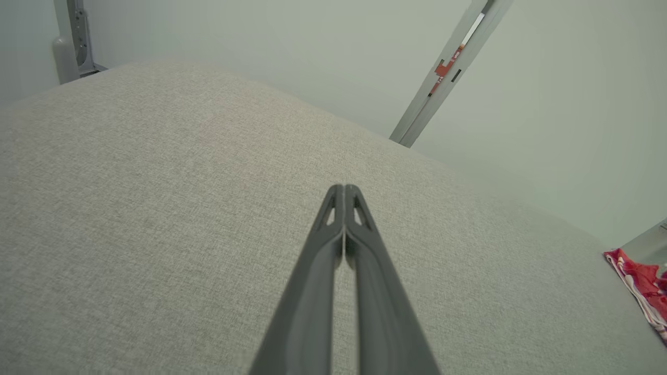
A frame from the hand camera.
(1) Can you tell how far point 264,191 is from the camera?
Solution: Approx. 25.2 centimeters
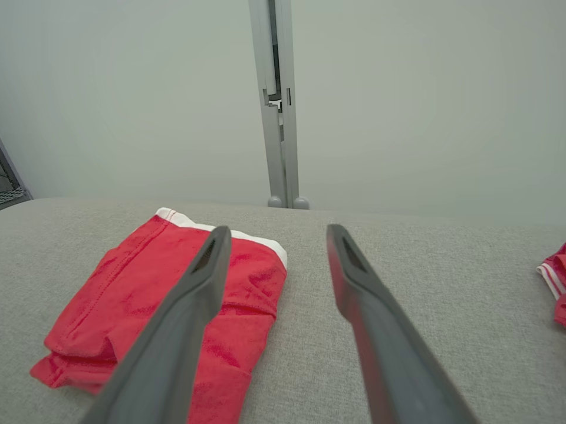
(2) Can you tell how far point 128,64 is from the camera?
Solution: Approx. 68.4 centimeters
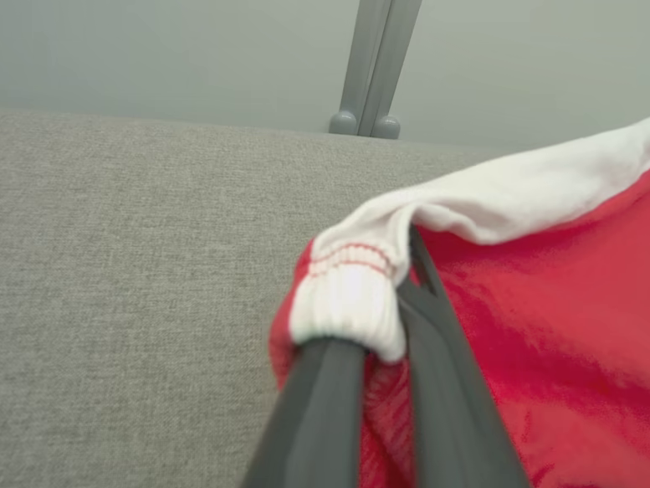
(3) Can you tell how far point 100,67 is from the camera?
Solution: Approx. 52.0 centimeters
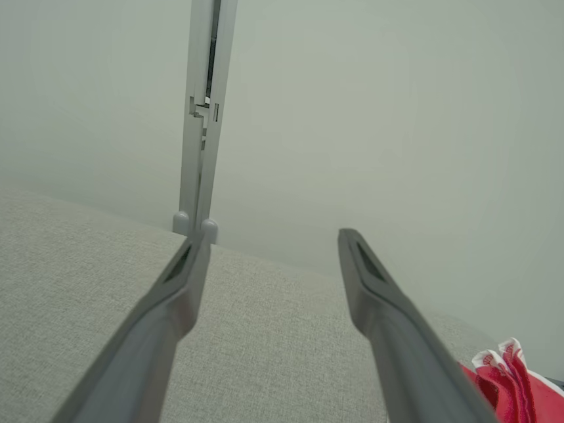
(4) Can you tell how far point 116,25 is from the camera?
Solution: Approx. 60.4 centimeters
